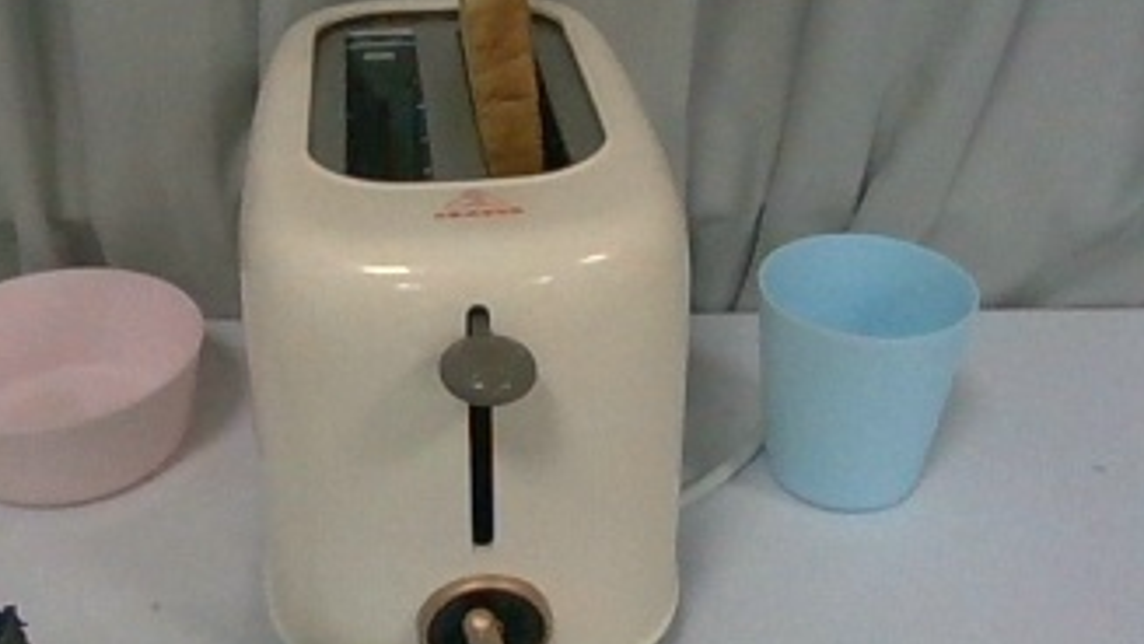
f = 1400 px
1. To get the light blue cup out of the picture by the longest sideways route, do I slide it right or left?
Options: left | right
left
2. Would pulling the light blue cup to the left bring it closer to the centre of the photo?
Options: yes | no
yes
